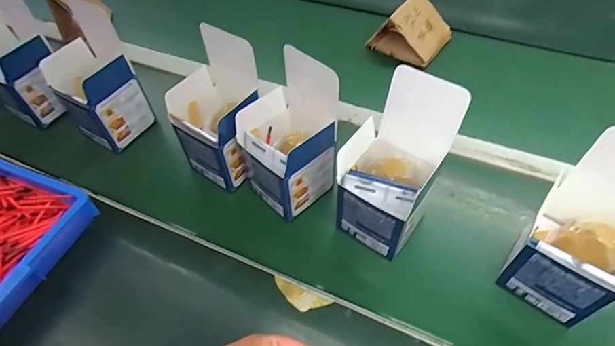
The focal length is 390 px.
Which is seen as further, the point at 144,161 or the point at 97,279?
the point at 144,161

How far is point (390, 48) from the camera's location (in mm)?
685

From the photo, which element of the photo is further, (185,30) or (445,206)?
(185,30)

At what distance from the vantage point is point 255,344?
1.148 feet

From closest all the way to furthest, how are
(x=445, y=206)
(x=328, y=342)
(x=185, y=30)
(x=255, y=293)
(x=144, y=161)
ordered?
(x=328, y=342) < (x=255, y=293) < (x=445, y=206) < (x=144, y=161) < (x=185, y=30)

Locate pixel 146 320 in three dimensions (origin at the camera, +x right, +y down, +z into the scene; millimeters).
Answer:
(-182, 167, 439)

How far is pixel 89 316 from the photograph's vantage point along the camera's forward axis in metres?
0.430

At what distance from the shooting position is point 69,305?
1.407 feet

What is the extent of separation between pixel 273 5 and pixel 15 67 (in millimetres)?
436

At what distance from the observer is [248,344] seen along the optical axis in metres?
0.351

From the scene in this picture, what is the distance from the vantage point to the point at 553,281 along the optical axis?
14.63 inches

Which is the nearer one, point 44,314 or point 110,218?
point 44,314

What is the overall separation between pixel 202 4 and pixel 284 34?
1.139 feet

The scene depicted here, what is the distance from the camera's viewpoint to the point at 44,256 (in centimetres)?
43.4

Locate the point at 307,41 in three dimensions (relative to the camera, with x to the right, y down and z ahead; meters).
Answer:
(-0.001, -0.254, 0.748)

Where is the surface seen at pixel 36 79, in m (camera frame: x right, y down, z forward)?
(-0.365, -0.125, 0.522)

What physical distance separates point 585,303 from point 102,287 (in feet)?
1.634

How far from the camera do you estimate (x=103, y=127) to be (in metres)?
0.519

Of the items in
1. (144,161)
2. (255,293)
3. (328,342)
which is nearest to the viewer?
(328,342)

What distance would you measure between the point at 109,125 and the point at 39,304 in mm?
235

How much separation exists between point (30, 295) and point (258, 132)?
30.7cm

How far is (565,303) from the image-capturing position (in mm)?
377

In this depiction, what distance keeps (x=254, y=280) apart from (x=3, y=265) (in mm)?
273
